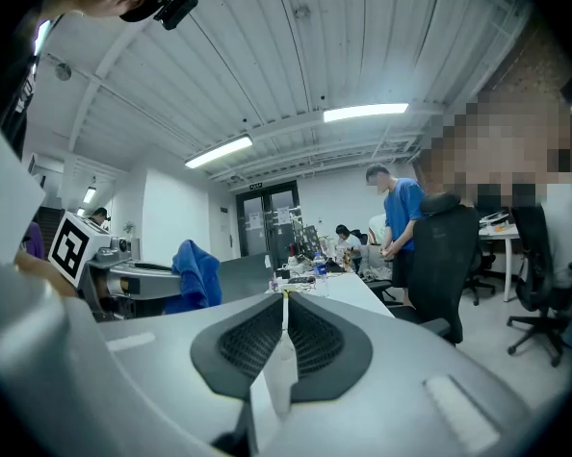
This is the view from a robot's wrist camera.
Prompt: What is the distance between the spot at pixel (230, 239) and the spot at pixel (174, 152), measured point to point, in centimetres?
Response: 241.4 cm.

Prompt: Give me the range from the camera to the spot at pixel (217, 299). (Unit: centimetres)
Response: 20.9 cm.

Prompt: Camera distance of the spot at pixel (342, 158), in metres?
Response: 3.032 m.

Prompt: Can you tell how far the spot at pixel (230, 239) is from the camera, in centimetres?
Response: 375.1 cm.

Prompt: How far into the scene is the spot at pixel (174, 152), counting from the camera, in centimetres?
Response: 208.6 cm.

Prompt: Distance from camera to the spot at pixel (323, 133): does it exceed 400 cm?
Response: No.

